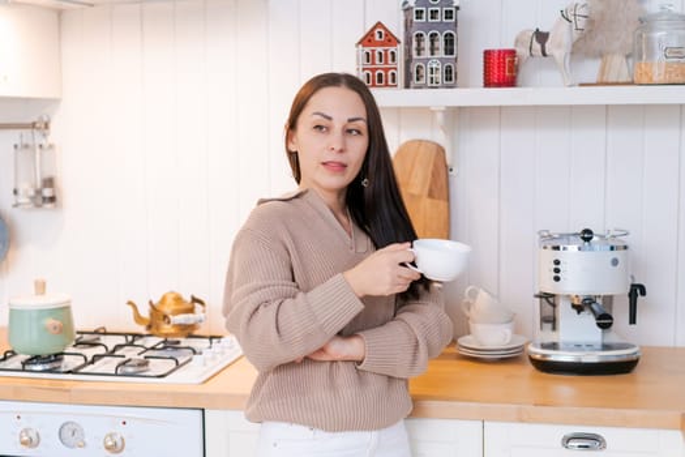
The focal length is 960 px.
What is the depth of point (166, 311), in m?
2.621
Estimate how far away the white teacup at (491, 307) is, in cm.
240.8
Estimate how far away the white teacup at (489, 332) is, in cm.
238.7
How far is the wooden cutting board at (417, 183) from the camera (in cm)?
255.9
